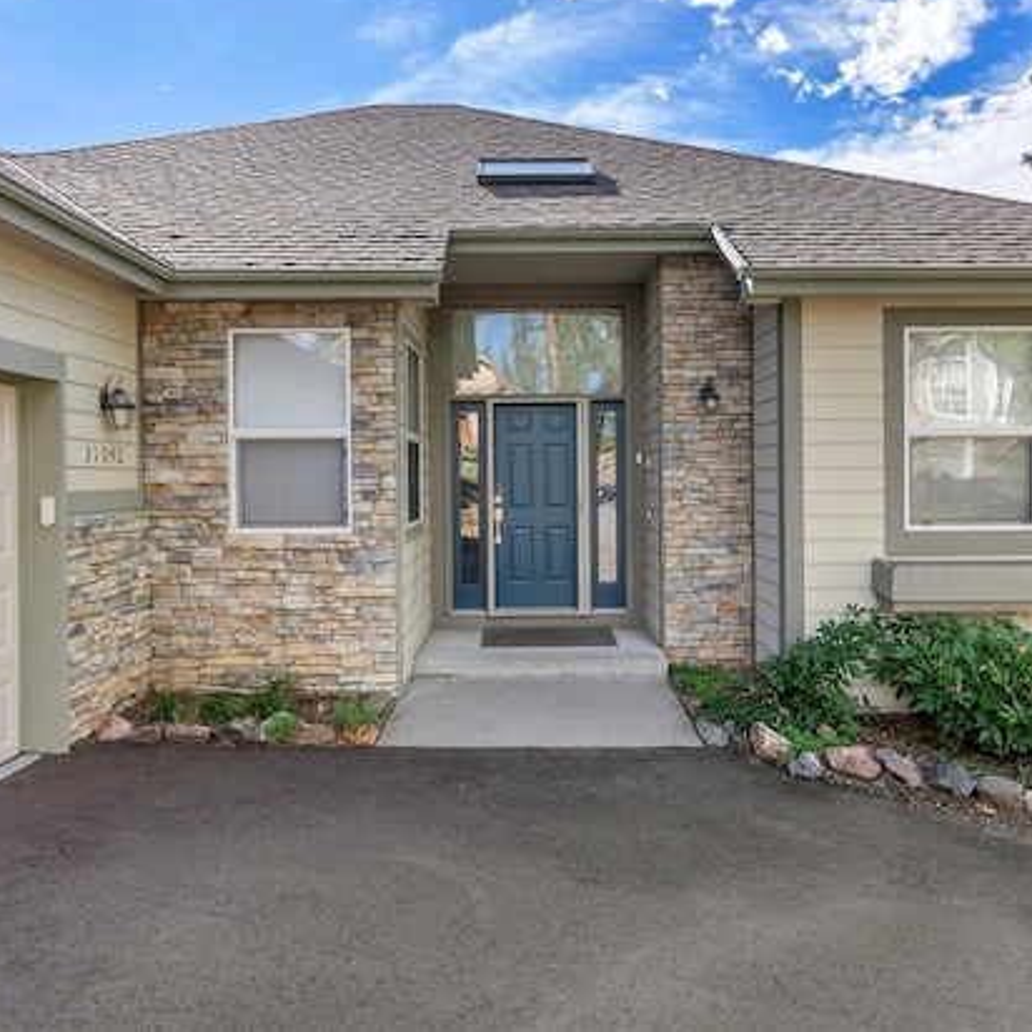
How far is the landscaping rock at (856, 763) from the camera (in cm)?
390.6
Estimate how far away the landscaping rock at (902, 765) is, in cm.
385.2
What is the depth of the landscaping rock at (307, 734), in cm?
435.2
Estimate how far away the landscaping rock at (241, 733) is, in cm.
435.2
